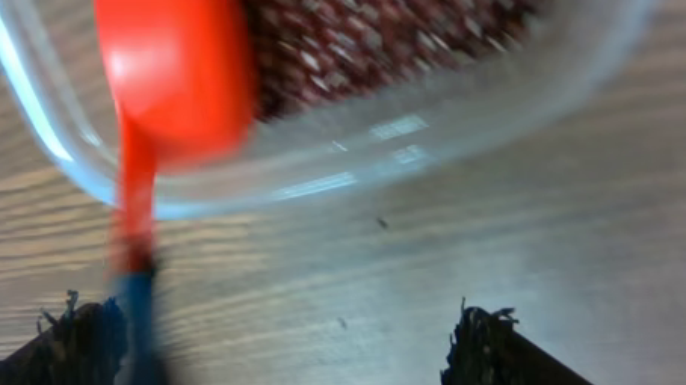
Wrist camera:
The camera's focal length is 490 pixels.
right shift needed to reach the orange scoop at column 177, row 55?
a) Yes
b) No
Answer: b) No
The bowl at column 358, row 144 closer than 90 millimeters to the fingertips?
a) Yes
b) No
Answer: b) No
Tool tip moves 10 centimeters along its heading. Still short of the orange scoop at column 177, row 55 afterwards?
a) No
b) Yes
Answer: a) No
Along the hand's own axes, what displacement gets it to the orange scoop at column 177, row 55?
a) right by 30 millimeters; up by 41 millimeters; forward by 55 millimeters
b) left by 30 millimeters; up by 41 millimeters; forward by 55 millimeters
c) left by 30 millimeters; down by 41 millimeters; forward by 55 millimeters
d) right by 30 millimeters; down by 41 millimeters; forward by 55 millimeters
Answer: b) left by 30 millimeters; up by 41 millimeters; forward by 55 millimeters
